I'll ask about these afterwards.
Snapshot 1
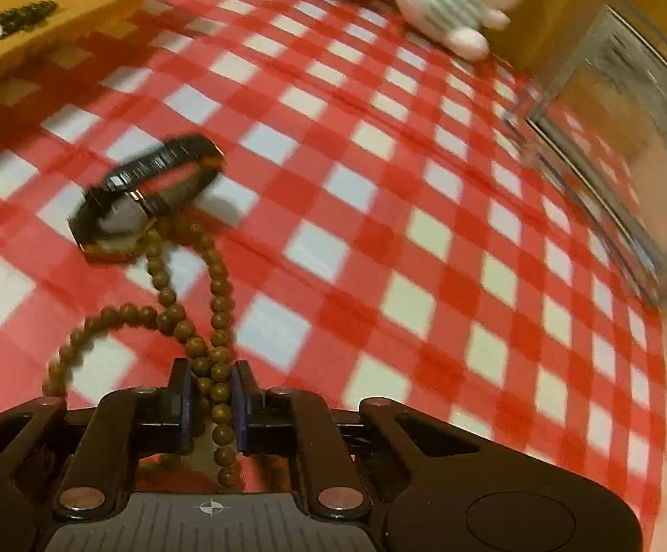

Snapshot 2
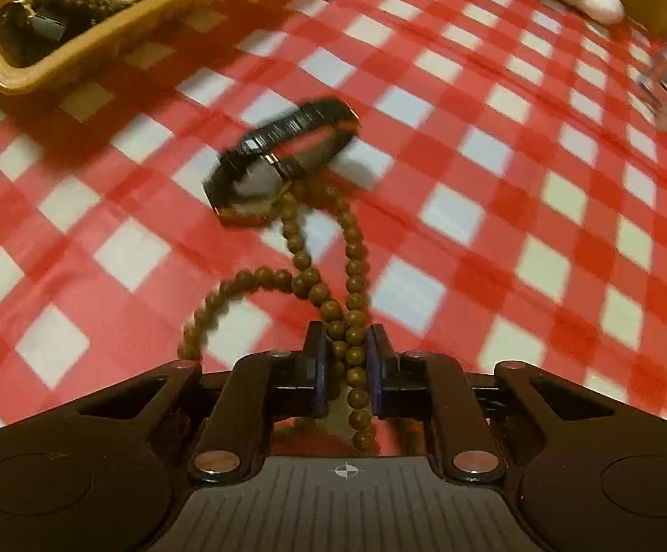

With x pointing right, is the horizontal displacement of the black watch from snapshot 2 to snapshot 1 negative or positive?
Negative

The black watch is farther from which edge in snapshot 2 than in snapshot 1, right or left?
Left

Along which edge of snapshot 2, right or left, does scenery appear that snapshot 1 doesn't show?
Left

